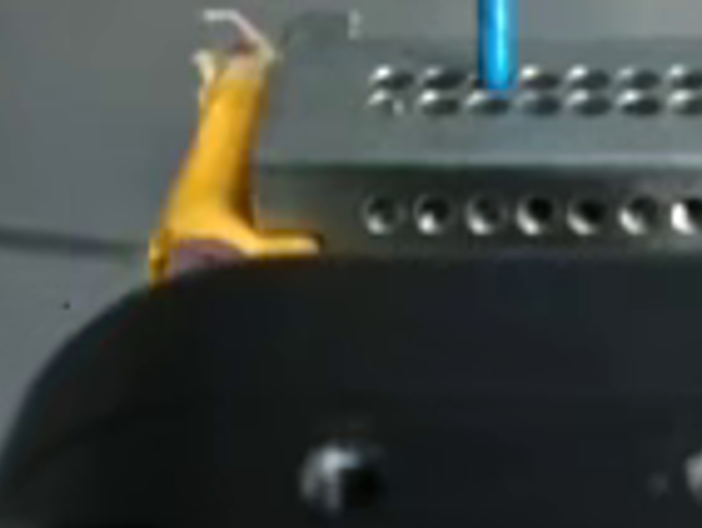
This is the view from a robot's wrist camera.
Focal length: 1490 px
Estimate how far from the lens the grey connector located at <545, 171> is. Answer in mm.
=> 121 mm
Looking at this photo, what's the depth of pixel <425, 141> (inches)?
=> 4.9 in
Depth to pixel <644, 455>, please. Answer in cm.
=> 7.7 cm
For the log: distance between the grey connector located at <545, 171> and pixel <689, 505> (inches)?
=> 2.0 in
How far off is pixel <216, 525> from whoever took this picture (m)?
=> 0.076 m
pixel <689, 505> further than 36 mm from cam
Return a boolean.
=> true
